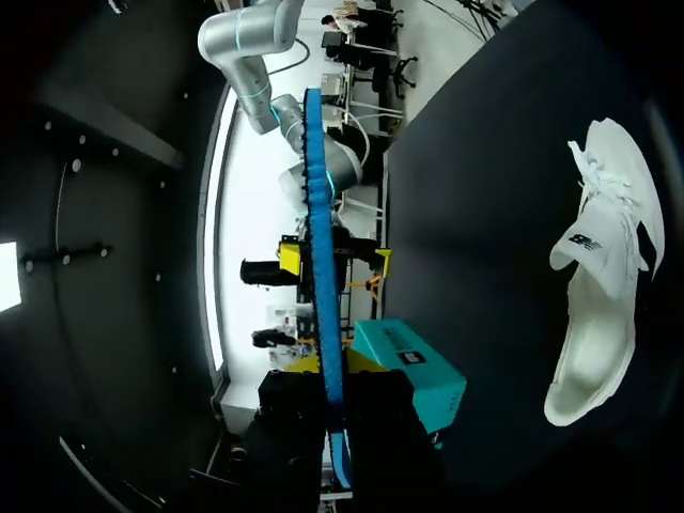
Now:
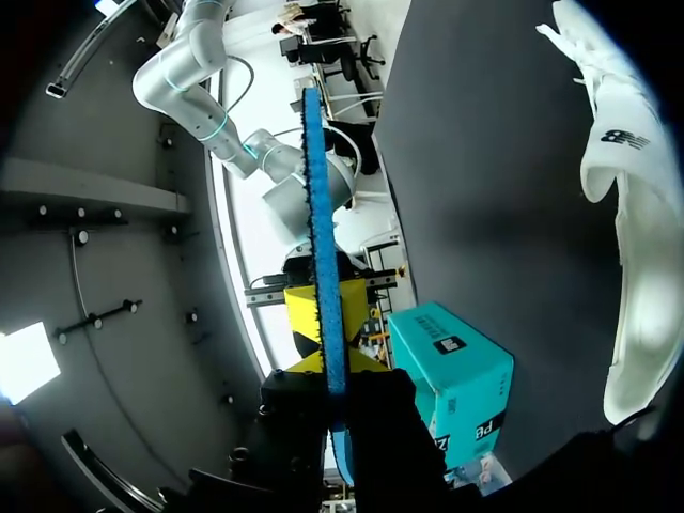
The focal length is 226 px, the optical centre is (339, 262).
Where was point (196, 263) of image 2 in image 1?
[173, 224]
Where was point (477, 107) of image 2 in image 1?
[492, 166]
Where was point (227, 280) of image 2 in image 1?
[199, 250]
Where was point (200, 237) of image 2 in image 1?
[184, 199]
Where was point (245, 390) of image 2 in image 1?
[192, 363]
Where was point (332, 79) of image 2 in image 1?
[360, 85]
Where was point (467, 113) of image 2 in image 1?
[482, 168]
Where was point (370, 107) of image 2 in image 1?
[385, 122]
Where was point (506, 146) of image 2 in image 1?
[505, 205]
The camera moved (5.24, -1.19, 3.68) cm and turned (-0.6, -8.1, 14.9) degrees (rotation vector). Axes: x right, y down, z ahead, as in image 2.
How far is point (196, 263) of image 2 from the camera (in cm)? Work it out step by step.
Match in image 1: (173, 224)
Lens distortion: too large to triangulate
Estimated depth: about 285.7 cm
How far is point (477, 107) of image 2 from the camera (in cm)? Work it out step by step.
Match in image 1: (492, 166)
Lens distortion: too large to triangulate
Estimated depth: about 23.0 cm
